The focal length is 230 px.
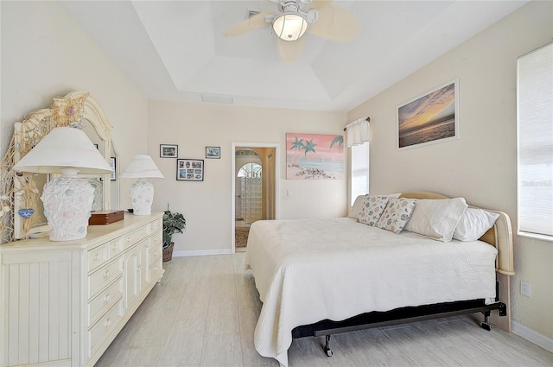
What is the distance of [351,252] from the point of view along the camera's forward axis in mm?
1678

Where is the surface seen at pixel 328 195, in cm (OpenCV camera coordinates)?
(102, 24, 451)

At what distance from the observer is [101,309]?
149 centimetres

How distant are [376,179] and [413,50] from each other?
187cm

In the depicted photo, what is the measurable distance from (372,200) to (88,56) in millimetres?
3398

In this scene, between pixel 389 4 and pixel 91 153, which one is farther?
pixel 389 4

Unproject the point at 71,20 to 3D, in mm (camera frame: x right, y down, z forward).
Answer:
(-1735, -1381, 1959)

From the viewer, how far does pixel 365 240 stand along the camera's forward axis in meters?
2.02

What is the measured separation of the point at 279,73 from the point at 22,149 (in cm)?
306

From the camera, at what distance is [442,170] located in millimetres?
2588

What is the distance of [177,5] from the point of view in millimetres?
2236

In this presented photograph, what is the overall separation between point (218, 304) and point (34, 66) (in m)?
2.43

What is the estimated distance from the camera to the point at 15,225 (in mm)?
1412

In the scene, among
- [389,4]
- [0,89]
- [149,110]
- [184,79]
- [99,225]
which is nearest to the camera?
[0,89]

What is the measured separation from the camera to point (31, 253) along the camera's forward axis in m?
1.26

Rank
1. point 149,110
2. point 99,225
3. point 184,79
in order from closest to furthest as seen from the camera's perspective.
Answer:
point 99,225 → point 184,79 → point 149,110

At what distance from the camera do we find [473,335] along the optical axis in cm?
188

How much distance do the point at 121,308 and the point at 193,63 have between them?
115 inches

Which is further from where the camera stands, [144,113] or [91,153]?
[144,113]

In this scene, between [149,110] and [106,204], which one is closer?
[106,204]

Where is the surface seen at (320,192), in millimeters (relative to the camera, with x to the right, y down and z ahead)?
(843, 167, 4477)

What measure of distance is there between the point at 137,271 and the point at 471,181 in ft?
10.7

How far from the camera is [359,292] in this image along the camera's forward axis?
161 cm
